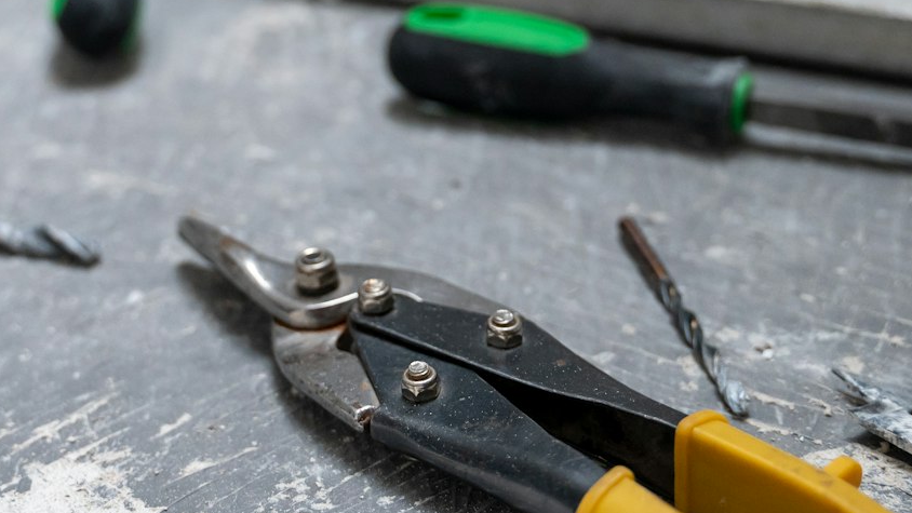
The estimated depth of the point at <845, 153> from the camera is 56.2 cm.
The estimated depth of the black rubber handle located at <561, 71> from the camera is 57.2 cm.
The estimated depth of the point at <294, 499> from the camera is 44.5 cm.
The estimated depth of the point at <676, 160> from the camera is 56.8 cm.
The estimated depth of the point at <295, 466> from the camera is 45.5 cm.
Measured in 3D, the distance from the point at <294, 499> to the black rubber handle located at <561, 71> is 18.5 cm.
